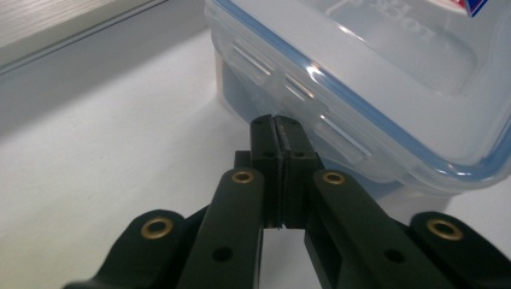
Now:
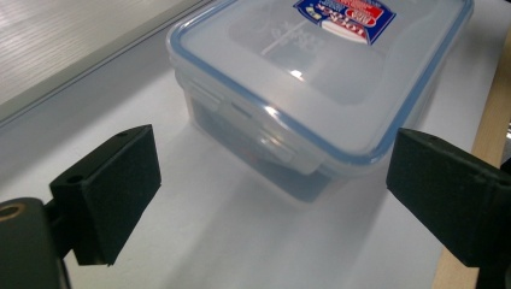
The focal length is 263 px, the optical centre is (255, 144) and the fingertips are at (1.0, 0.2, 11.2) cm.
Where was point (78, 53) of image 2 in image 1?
[90, 3]
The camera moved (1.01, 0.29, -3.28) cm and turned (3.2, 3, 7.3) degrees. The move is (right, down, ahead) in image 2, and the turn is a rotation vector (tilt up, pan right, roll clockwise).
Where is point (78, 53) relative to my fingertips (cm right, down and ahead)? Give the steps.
Same point in image 1: (90, 3)
Lens distortion: small
With the camera's turn undone = (90, 3) rotated by (-3.2, -3, -7.3) degrees = (59, 40)
Shift in x = 59 - 78 = -19 px
Pixels from centre = 59 - 255 = -196 px
Depth = (focal length × move right - pixels from centre × move ahead) / shift = (263 × 1.01 - (-196) × (-3.28)) / (-19) = (265.63 - 642.88) / (-19) = -377.25 / (-19) = 19.9 cm
Right of the camera ≈ -13.6 cm
Down from the camera ≈ -7.0 cm
Offset = (right, down, depth) - fingertips = (-13.6, -7.0, 19.9) - (1.0, 0.2, 11.2) = (-14.6, -7.2, 8.7) cm
Between the fingers? no
